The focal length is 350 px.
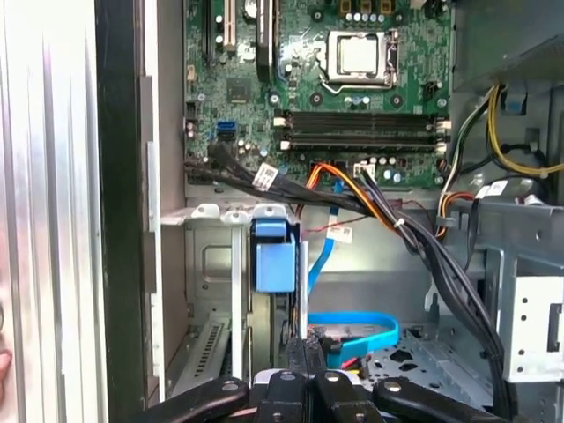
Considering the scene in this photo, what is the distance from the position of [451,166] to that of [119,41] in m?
0.29

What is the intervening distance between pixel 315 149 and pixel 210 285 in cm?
16.6

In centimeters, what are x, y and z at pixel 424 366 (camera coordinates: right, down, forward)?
(12.1, 12.6, 29.1)

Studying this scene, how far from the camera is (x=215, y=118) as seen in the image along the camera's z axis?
317mm

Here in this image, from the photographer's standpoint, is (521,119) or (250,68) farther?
(521,119)

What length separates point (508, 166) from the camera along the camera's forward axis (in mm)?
297

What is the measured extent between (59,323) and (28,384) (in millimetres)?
70

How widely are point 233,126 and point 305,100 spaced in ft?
0.23

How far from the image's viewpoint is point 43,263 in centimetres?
34.3

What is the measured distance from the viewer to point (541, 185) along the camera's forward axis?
0.31 meters

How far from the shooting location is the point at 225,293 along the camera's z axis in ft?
1.13

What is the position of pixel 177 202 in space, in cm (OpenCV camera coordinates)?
(-8.9, -1.2, 30.0)

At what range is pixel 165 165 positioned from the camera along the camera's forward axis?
0.27 metres

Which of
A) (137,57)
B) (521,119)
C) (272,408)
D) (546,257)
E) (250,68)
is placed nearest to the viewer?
(272,408)

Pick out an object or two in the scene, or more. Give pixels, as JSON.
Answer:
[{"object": "flat blue cable", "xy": [354, 317]}]

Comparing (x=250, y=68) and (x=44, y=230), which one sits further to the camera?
(x=44, y=230)

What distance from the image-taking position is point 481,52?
0.29 meters

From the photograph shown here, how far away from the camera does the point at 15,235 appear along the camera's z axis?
0.34m
